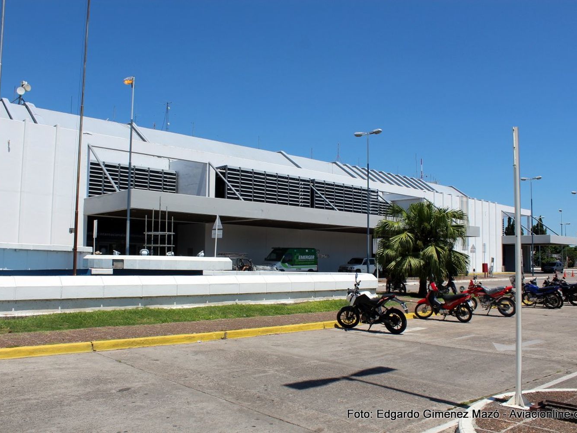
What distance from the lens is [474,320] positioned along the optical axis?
17183mm

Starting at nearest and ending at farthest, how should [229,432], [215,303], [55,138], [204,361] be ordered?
[229,432], [204,361], [215,303], [55,138]

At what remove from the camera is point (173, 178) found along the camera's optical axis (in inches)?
1466

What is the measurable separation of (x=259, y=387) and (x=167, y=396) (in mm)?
1306

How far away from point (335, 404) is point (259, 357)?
328 centimetres

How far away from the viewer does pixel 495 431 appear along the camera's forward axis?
5.55 m

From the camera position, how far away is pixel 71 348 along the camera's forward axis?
991 cm

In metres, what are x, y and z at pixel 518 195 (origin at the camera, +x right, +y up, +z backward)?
(2.84, 0.26, -6.68)

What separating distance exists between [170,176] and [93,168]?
564 cm

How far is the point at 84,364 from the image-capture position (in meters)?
8.89

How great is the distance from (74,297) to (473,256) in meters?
54.0

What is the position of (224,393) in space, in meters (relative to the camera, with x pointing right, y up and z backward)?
(-0.85, -2.36, -7.18)

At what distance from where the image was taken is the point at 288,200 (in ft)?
135

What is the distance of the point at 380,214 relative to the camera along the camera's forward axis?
4744 cm

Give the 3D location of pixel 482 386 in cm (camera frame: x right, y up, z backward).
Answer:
(286, -251, -796)

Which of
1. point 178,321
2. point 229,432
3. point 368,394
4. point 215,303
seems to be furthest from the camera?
point 215,303

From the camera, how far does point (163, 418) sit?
599cm

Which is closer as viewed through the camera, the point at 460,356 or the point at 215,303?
the point at 460,356

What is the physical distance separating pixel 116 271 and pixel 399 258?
470 inches

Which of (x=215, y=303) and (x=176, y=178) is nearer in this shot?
(x=215, y=303)

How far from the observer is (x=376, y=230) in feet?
82.2

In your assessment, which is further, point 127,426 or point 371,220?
point 371,220

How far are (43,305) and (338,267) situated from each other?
3670cm
